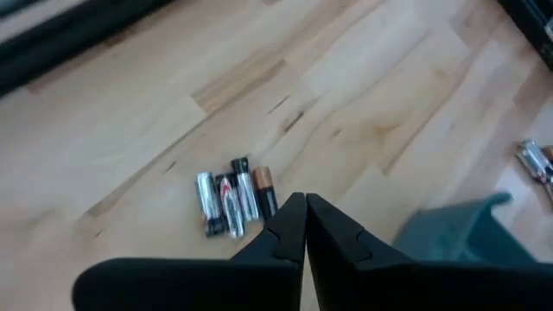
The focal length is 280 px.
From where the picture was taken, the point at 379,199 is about 10.3 in away.
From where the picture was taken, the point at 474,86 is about 12.8 in away.
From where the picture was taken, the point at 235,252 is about 8.4 in away.
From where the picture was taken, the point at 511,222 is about 12.2 in away.
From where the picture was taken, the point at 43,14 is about 7.5 in away.
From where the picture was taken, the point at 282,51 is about 9.9 in away.
